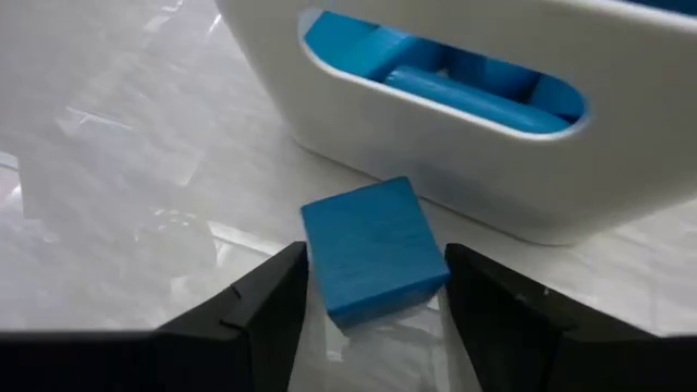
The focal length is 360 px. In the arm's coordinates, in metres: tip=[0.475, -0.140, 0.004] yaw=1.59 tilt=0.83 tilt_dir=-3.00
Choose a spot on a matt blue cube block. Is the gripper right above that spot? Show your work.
Matt blue cube block: pixel (374, 249)
Spot straight below the gripper: (380, 256)
Error right in the image ≈ -0.001 m
Error up in the image ≈ -0.005 m
Image right, in the arm's axes = (cos(yaw), sin(yaw)) = (cos(1.59), sin(1.59)) = (-0.019, 1.000)
Image up, in the arm's axes = (-sin(yaw), cos(yaw)) = (-1.000, -0.019)
Move = error right × image right + error up × image up = -0.001 × (-0.019, 1.000) + (-0.005) × (-1.000, -0.019) = (0.005, -0.001) m
Target = tip + move = (0.475, -0.140) + (0.005, -0.001) = (0.480, -0.141) m
Length of the move = √(0.005² + (-0.001)²) = 0.005 m
Lined up (within 0.02 m)? 0.005 < 0.02, so yes
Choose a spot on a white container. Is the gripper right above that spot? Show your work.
White container: pixel (457, 142)
Spot straight below the gripper: (380, 256)
Error right in the image ≈ 0.020 m
Error up in the image ≈ 0.015 m
Image right, in the arm's axes = (cos(yaw), sin(yaw)) = (cos(1.59), sin(1.59)) = (-0.019, 1.000)
Image up, in the arm's axes = (-sin(yaw), cos(yaw)) = (-1.000, -0.019)
Move = error right × image right + error up × image up = 0.020 × (-0.019, 1.000) + 0.015 × (-1.000, -0.019) = (-0.015, 0.020) m
Target = tip + move = (0.475, -0.140) + (-0.015, 0.020) = (0.460, -0.120) m
Length of the move = √((-0.015)² + 0.020²) = 0.025 m
Lined up (within 0.02 m)? 0.025 ≥ 0.02, so no
